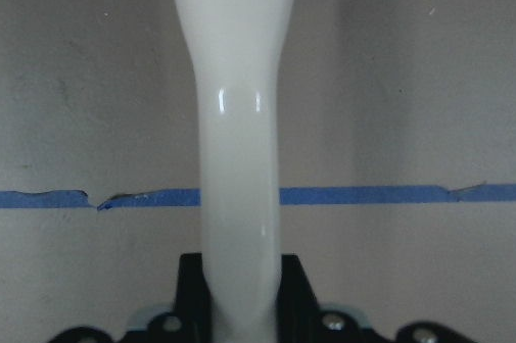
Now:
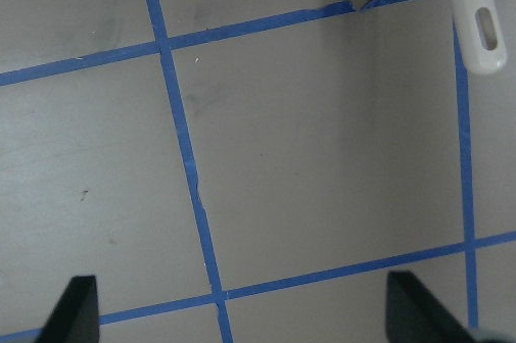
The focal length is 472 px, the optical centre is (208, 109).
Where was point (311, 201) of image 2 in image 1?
out of view
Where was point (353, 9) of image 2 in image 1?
[87, 204]
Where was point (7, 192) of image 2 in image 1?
out of view
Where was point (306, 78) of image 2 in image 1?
[11, 284]
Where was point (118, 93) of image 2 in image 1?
out of view
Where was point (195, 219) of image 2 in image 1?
out of view
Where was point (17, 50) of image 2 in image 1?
out of view
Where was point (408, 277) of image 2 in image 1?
on the gripper
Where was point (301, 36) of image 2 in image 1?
[8, 227]
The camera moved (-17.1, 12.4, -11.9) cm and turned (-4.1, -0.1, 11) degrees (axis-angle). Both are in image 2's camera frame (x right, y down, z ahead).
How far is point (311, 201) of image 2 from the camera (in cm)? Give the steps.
Match in image 1: out of view, so can't triangulate
Depth by eye ~ 42.0 cm
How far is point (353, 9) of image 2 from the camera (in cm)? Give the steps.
Match in image 1: (87, 204)
Lens distortion: small
With the camera's turn undone = (87, 204) rotated by (4.1, 0.1, -11) degrees = (106, 190)
Shift in x = 106 - 353 = -247 px
Pixels from centre = 106 - 208 = -102 px
Depth = (focal length * move right - pixels from centre * move ahead) / shift = (472 * (-17.1) - (-102) * (-11.9)) / (-247) = (-8071.2 - 1213.8) / (-247) = -9285 / (-247) = 37.6 cm
